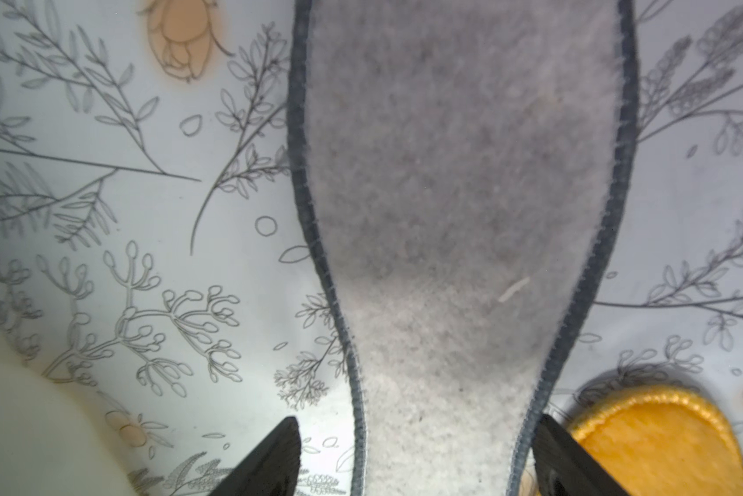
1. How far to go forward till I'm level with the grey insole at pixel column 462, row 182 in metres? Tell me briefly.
Around 0.016 m forward.
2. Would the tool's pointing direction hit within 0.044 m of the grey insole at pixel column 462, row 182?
No
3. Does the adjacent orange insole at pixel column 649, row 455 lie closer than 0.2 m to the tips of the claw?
Yes
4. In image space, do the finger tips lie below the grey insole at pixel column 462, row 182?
Yes.
